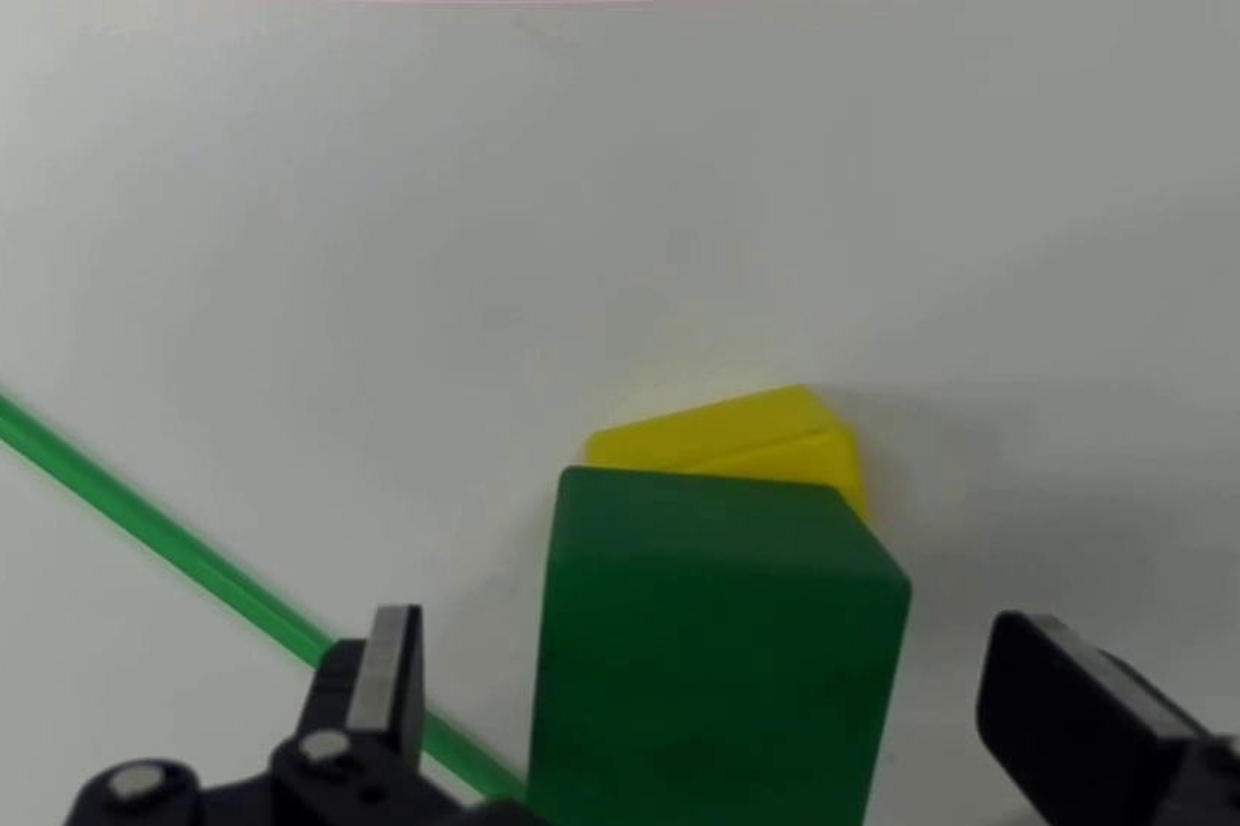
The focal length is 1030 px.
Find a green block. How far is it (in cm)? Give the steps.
Pixel: (720, 705)
Opposite edges: (538, 656), (890, 688)
Size in pixels = √((890 − 538)² + (688 − 656)²) = 353 px
Actual size ≈ 5.0 cm
Depth = focal length × actual size ÷ size in pixels = 1030 × 5.0 ÷ 353 = 14.6 cm
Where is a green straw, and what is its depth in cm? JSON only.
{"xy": [135, 519], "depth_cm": 24.9}
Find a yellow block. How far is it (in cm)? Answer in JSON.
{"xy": [726, 429], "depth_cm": 20.6}
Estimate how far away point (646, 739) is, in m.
0.155
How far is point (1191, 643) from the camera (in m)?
0.235
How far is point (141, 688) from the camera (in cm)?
26.8
